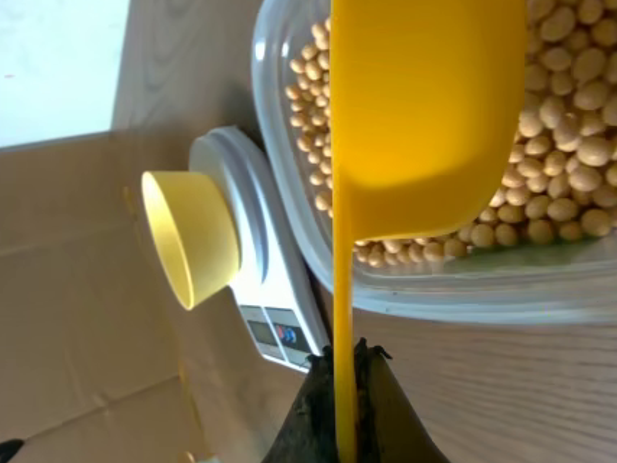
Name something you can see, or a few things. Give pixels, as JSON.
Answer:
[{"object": "yellow measuring spoon", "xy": [425, 99]}]

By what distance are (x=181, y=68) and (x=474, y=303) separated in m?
0.476

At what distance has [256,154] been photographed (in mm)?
369

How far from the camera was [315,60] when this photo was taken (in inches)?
6.73

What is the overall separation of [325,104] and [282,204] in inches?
7.51

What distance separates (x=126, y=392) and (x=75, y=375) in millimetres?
115

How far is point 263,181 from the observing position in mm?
358

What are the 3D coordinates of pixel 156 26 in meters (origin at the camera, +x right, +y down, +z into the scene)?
(-0.176, -0.238, 0.551)

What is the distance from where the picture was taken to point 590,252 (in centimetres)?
10.4

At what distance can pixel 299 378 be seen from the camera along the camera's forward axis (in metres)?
0.460

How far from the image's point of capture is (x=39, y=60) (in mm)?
724

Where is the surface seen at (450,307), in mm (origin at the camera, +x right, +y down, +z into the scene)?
(38, 20, 125)

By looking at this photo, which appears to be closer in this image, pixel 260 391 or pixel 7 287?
pixel 260 391

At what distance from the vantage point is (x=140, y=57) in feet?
2.164

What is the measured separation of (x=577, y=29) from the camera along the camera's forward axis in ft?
0.335

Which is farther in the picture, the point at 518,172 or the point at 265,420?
the point at 265,420

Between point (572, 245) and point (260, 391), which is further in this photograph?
point (260, 391)

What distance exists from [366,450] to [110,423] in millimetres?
1175
